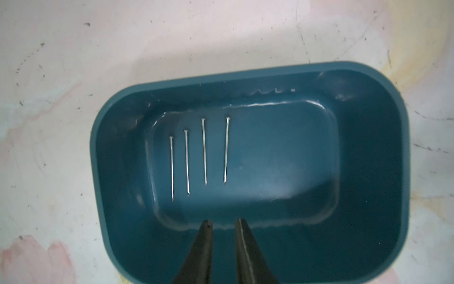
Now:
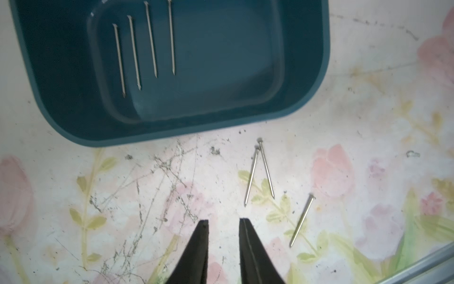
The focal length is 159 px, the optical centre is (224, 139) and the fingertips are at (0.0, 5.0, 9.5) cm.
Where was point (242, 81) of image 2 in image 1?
[293, 196]
